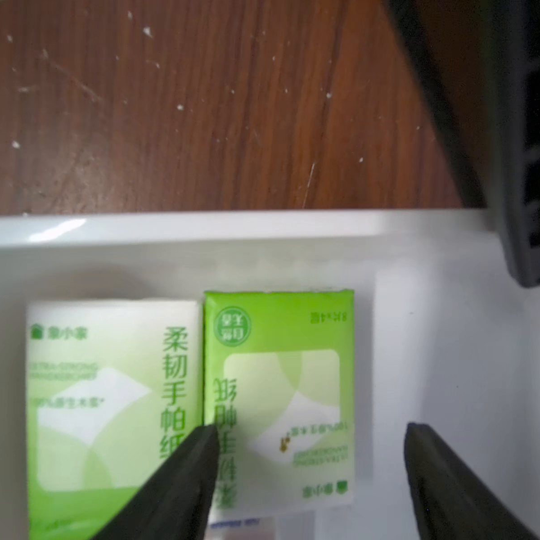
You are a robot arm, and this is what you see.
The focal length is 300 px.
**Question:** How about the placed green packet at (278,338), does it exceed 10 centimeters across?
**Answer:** No.

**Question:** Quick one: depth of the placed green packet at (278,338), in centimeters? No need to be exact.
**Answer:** Approx. 10 centimeters.

